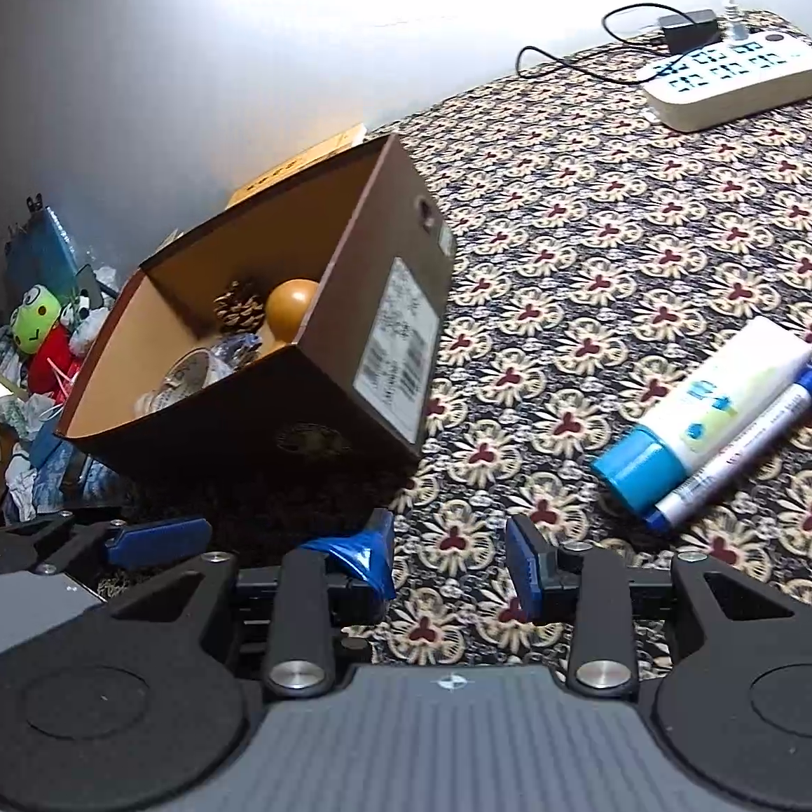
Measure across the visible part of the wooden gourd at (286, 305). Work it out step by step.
Physical span ≈ 4.8 cm
Edges: (273, 336), (299, 279)
Span in pixels = √((299 − 273)² + (336 − 279)²) = 63 px
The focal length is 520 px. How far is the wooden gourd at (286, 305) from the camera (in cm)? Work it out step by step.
Depth = focal length × physical span ÷ span in pixels = 520 × 4.8 ÷ 63 = 39.6 cm
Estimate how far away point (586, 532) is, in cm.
23.7
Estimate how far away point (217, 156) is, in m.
0.688
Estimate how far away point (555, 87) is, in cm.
49.6
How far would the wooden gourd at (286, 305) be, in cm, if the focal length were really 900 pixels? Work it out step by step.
Depth = focal length × physical span ÷ span in pixels = 900 × 4.8 ÷ 63 = 68.6 cm
